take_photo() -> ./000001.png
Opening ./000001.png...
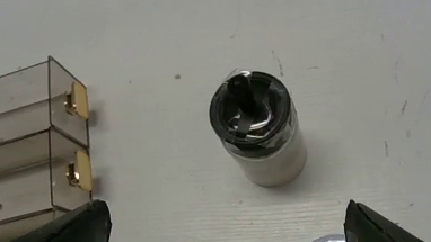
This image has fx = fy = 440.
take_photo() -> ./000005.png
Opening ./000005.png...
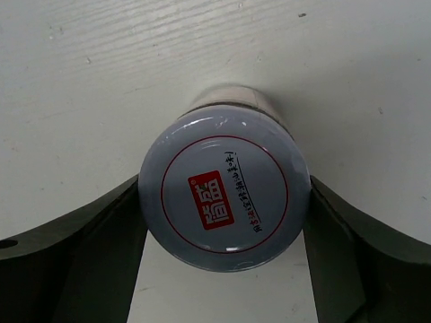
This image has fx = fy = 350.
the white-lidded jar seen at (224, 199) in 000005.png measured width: 6 centimeters.
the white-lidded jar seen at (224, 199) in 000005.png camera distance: 12 centimeters.
